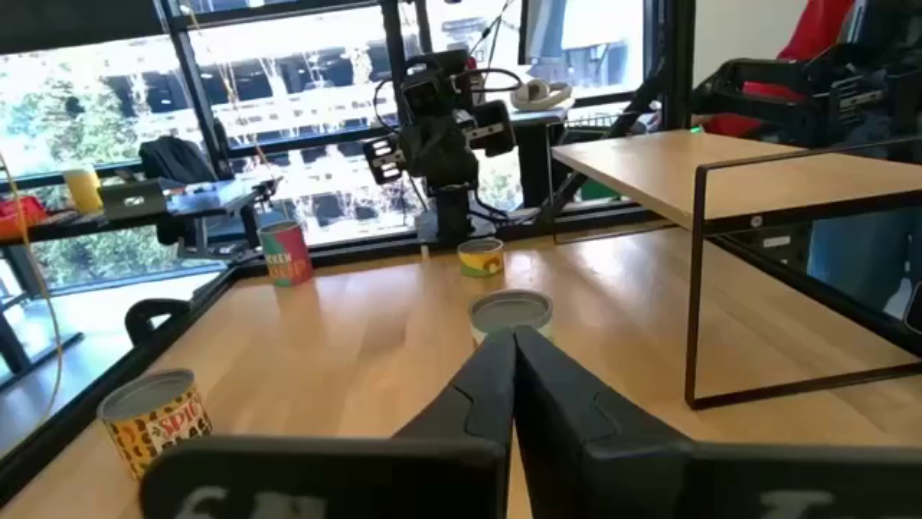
Find the depth of the small can at (151,413). (in inches)
=> about 13.1 inches
What side-to-side motion aligns the claw with the small can at (151,413) (inches)?
=> 9.3 inches left
For the gripper to line up with the small can at (151,413), what vertical move in the end effector's frame is needed (inches)?
=> 6.3 inches down
